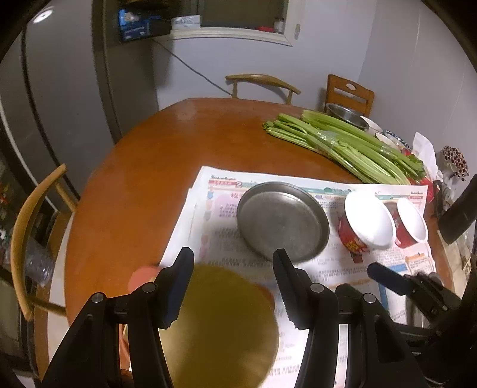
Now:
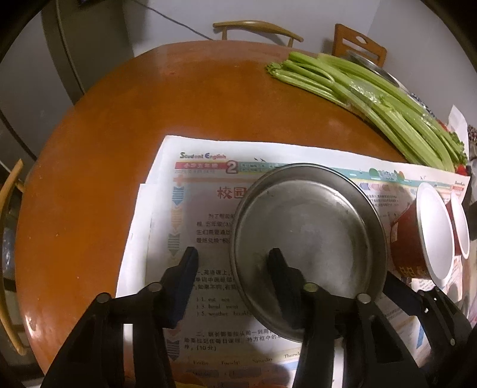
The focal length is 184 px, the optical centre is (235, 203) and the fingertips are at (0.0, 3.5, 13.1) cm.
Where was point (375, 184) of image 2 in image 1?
[328, 196]
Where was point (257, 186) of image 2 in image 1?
[249, 192]
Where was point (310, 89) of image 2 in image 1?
[291, 140]
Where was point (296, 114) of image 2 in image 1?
[279, 157]
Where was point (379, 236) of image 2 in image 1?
[325, 224]
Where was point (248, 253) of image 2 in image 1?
[245, 222]
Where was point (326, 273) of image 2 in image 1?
[291, 239]
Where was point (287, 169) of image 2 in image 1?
[267, 184]
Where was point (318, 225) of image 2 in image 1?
[285, 214]
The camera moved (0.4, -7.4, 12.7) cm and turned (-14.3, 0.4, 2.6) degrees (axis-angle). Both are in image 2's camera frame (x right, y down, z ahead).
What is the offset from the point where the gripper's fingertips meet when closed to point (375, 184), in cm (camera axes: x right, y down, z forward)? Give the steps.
Same point in image 1: (328, 196)
Lens distortion: too large to triangulate
Estimated depth ≈ 16.9 cm
Right of the camera ≈ 16.5 cm
Down from the camera ≈ -2.3 cm
Offset = (right, down, depth) − fingertips = (16.5, -2.3, 16.9) − (0.0, 3.5, 13.1) = (16.5, -5.8, 3.8) cm
Between the fingers? no
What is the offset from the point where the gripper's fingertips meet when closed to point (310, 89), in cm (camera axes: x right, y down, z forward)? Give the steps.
Same point in image 1: (291, 140)
Lens distortion: too large to triangulate
Estimated depth ≈ 23.0 cm
Right of the camera ≈ 11.8 cm
Down from the camera ≈ -18.0 cm
Offset = (right, down, depth) − fingertips = (11.8, -18.0, 23.0) − (0.0, 3.5, 13.1) = (11.8, -21.5, 9.9) cm
Between the fingers? no
